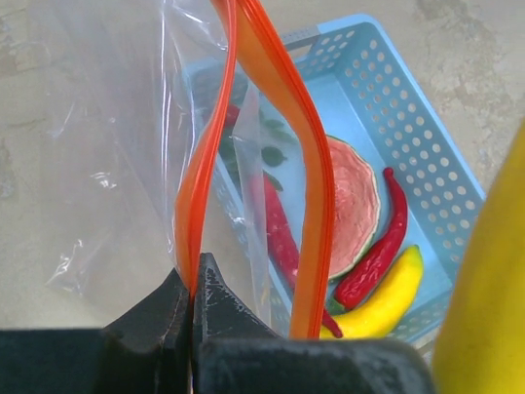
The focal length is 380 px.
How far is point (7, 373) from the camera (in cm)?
3.0
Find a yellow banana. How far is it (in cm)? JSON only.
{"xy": [379, 315], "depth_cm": 33.0}
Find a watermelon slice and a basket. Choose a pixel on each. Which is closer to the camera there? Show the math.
Watermelon slice: at (356, 201), depth ≈ 35.6 cm
Basket: at (372, 105), depth ≈ 40.3 cm
Comparison: 35.6 < 40.3
Closer to the camera: watermelon slice
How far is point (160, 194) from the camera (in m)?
0.36
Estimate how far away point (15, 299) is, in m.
0.32
